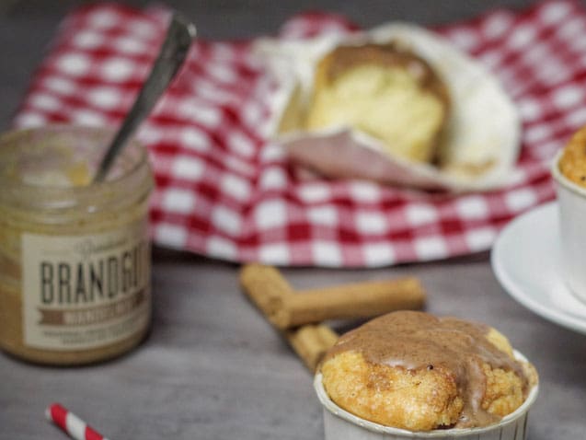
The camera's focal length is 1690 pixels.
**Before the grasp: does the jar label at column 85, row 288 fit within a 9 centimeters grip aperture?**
yes

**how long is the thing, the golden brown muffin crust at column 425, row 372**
6.7 centimeters

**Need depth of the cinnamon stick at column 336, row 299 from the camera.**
64.1 centimeters

